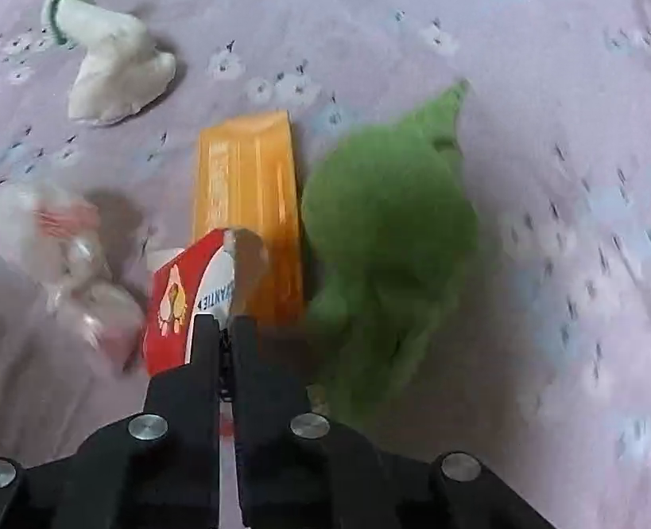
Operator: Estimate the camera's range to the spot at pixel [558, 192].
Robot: About 224 mm
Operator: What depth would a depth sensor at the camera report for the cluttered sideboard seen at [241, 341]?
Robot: Cluttered sideboard not found
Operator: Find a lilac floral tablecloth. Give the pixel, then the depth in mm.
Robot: [582, 130], 236 mm
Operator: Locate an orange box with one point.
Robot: [252, 209]
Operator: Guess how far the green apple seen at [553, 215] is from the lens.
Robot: Not in this picture
